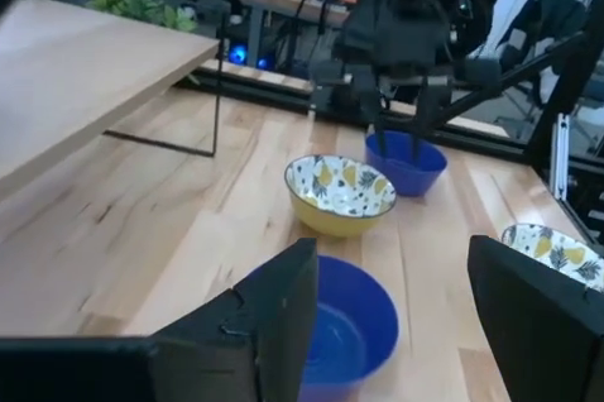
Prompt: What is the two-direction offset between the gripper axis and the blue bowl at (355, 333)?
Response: Left 15 mm, down 177 mm

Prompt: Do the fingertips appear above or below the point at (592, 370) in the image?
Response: Above

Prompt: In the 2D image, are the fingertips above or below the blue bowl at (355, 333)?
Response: Above

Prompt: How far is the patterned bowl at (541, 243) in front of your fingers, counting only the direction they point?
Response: Approx. 321 mm

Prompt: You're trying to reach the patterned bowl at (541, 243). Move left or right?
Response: Right

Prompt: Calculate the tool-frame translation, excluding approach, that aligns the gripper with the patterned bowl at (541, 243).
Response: Right 196 mm, down 165 mm

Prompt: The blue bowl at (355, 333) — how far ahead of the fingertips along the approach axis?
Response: Approx. 184 mm

